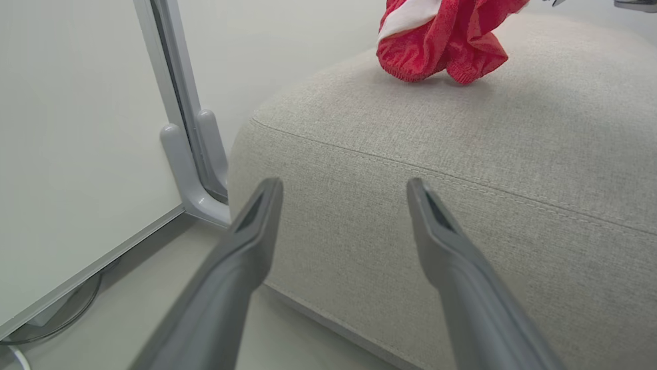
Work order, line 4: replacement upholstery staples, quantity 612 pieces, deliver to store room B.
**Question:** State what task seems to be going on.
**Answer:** Picking up a piece of clothing.

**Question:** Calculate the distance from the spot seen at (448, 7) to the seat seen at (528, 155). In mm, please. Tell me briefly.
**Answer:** About 158 mm.

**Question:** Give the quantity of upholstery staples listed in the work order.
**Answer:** 612 pieces

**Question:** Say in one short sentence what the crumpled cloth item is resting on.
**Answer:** The crumpled cloth item is on the upholstered seat.

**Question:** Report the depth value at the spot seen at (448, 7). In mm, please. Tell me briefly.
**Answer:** Estimated at 287 mm.

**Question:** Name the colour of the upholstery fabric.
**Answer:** Light greyish beige.

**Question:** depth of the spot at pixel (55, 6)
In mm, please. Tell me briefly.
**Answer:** Somewhere near 409 mm.

